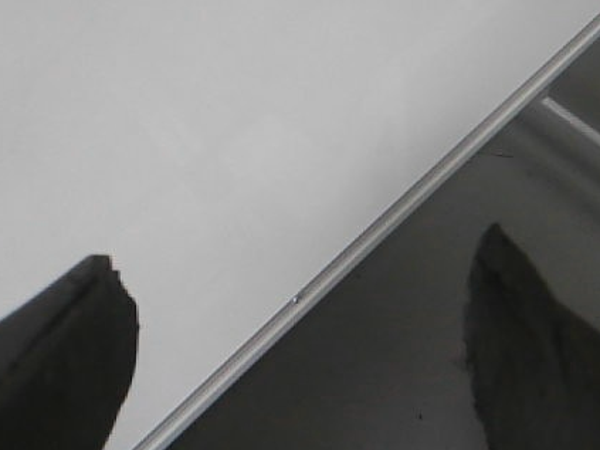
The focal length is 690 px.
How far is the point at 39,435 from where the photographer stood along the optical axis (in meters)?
0.089

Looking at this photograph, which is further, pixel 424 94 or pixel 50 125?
pixel 424 94

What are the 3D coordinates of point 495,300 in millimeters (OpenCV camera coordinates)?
(29, 11, 107)

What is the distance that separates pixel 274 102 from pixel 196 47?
64 mm

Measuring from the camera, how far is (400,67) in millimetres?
466

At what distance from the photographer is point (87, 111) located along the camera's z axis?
36.0 centimetres

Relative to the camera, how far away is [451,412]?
1140 millimetres

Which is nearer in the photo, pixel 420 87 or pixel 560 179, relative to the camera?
pixel 420 87

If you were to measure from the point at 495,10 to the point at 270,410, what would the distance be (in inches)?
32.55

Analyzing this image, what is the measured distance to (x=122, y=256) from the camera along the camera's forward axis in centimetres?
40.4

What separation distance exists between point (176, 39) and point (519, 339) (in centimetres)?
31.2

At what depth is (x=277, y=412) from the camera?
1.159 meters

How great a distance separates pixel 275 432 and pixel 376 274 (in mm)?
307

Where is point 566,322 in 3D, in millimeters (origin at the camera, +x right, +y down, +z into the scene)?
(34, 12, 92)

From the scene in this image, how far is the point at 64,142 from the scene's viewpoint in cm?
36.0

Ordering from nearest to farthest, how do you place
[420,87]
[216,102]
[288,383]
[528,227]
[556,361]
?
[556,361]
[216,102]
[420,87]
[288,383]
[528,227]

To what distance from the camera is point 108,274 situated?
0.108 m

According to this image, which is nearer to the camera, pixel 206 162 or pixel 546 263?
pixel 206 162

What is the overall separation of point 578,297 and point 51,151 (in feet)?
3.430

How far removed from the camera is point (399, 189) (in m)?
0.508

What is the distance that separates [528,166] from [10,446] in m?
1.305

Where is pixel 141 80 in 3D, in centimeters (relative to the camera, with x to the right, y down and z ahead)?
(-8.6, -7.8, 37.0)

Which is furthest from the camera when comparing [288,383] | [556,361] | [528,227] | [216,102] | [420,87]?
[528,227]
